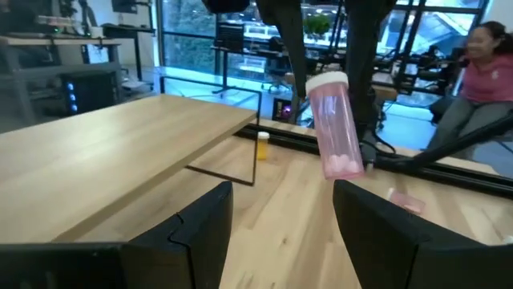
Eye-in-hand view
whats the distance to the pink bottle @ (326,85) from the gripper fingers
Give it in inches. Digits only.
3.0
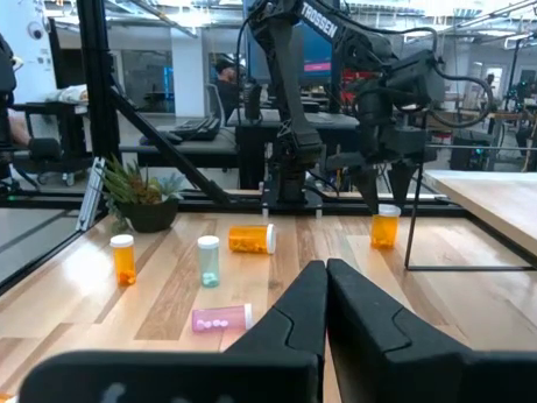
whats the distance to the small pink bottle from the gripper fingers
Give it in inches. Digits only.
13.6
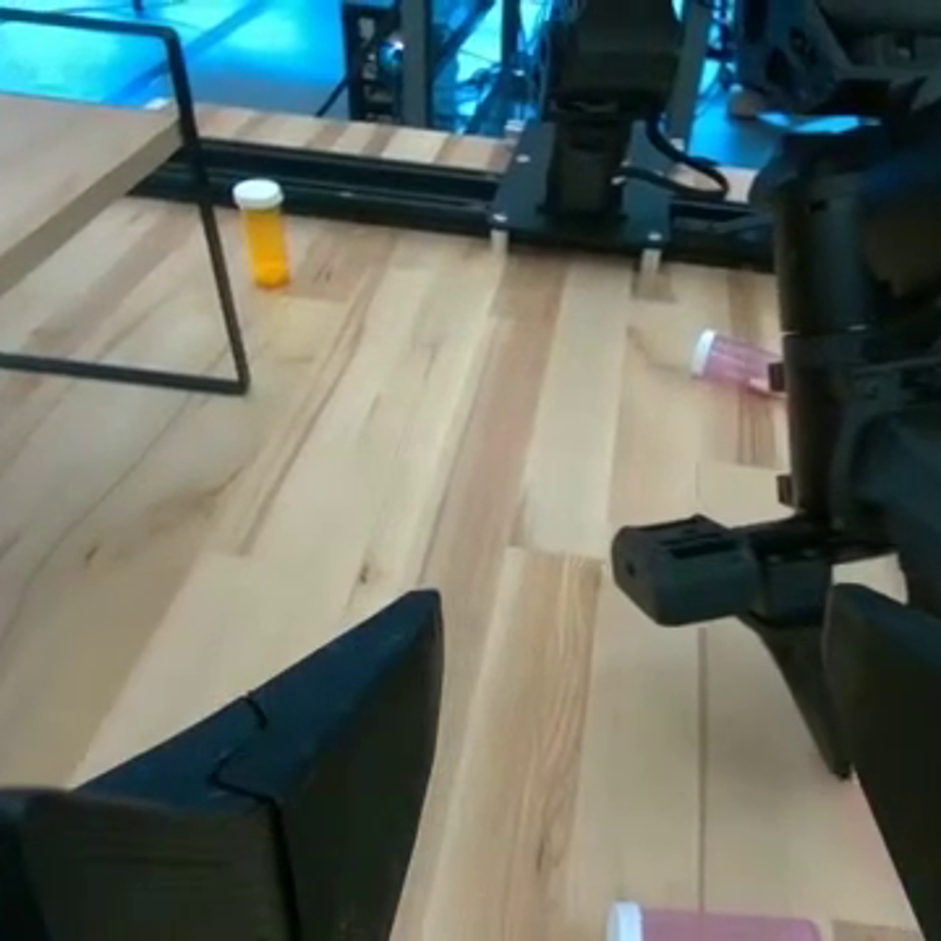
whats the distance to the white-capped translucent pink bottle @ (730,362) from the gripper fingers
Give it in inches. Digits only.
15.8
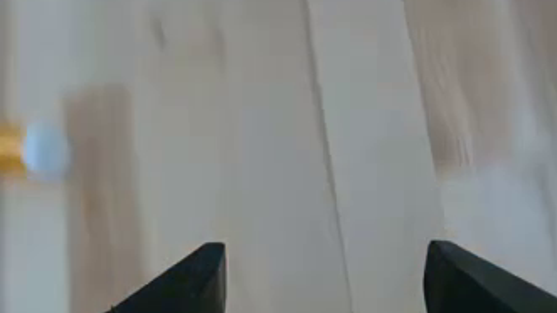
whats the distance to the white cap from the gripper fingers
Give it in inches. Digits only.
7.7
